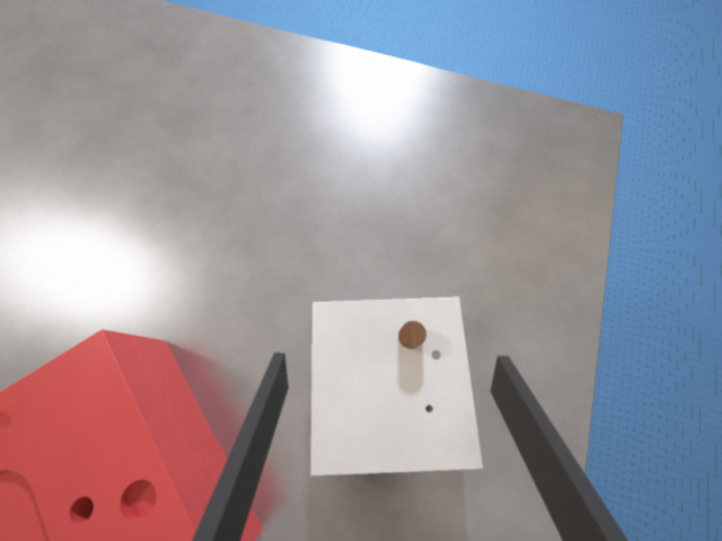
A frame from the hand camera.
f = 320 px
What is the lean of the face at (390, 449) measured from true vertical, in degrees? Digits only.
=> 90
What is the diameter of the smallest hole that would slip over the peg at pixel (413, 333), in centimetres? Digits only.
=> 1.6
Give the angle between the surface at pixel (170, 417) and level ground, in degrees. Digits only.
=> 90
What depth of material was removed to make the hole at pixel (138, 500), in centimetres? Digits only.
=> 0.6
